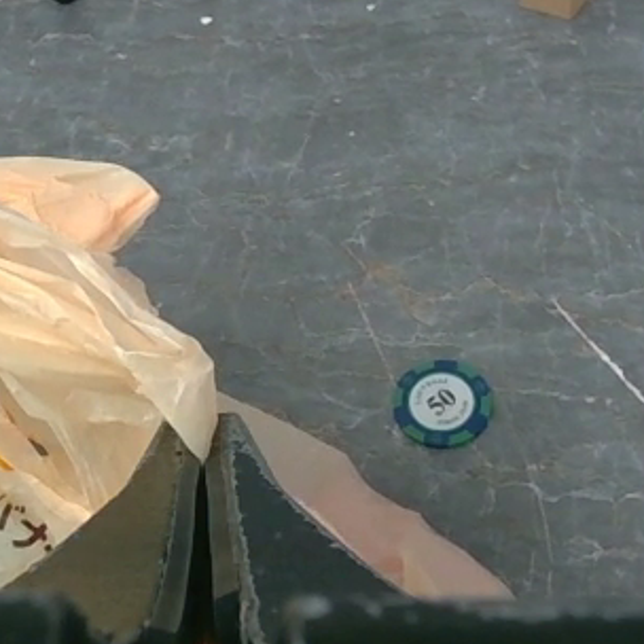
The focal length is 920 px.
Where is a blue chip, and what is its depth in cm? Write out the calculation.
Position in the image: (445, 392)
Opposite edges: (395, 404), (492, 404)
Size in the image = 492 - 395 = 97 px
True size: about 3.9 cm
Depth = focal length * true size / size in the image = 920 * 3.9 / 97 = 37.0 cm
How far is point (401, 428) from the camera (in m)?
0.378
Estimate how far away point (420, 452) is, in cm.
37.1
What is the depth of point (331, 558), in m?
0.087
